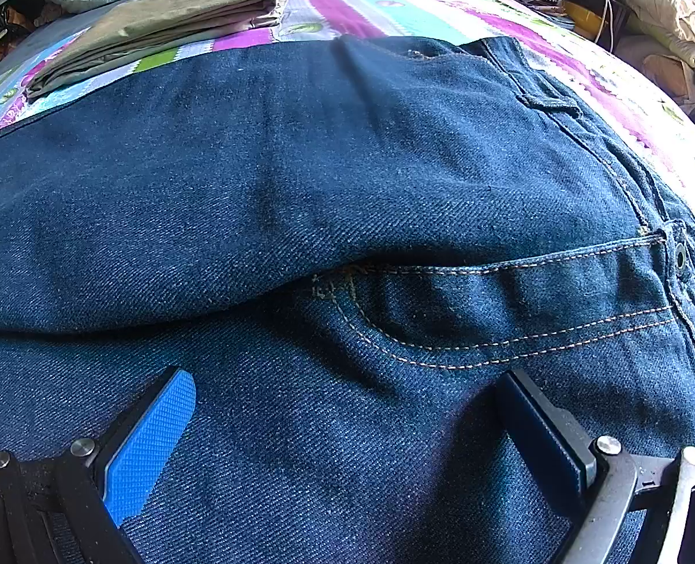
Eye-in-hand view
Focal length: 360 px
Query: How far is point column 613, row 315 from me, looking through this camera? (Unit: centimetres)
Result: 10.8
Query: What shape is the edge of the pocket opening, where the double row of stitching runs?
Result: A curved, scooped line
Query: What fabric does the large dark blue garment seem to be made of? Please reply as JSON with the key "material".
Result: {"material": "denim"}
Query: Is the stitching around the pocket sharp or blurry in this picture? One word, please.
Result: Sharp
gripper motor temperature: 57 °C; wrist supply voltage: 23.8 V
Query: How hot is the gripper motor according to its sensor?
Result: 57 °C
